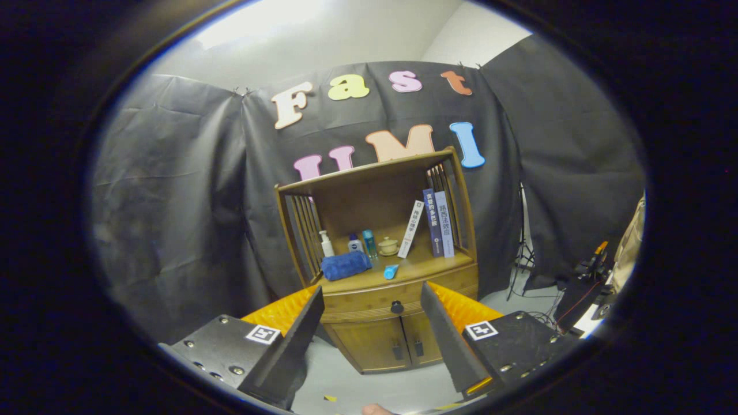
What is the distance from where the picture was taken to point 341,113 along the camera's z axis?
82.7 cm

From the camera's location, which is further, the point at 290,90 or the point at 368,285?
the point at 290,90

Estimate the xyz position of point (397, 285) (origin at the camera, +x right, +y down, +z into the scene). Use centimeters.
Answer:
(7.4, 23.6, 51.8)

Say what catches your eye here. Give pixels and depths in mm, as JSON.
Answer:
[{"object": "small cup", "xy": [388, 246], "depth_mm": 769}, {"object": "rolled blue towel", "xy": [345, 265], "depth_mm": 630}, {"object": "wooden cabinet", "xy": [377, 271], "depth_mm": 638}, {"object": "countertop", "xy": [412, 268], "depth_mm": 600}, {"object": "dark round knob", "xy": [396, 307], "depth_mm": 501}, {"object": "tripod", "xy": [522, 253], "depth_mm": 1036}]

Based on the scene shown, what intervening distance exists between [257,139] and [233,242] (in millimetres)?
602

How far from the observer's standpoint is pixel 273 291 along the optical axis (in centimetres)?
78.8

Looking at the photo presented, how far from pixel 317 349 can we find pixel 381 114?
161.6cm

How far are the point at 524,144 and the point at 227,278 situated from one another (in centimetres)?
182.1

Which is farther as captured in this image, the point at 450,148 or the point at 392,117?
the point at 392,117

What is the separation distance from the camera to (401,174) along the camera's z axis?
0.788 meters

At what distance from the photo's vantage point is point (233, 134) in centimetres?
70.6

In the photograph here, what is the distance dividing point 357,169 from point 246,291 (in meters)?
0.801

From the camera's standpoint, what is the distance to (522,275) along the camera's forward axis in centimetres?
114.5

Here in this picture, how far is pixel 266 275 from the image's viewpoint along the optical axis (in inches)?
30.80

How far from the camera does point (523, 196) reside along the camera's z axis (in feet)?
3.141

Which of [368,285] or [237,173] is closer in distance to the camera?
[368,285]

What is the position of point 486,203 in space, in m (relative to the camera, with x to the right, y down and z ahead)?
(0.619, -0.075, 0.890)

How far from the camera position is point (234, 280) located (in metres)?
0.623
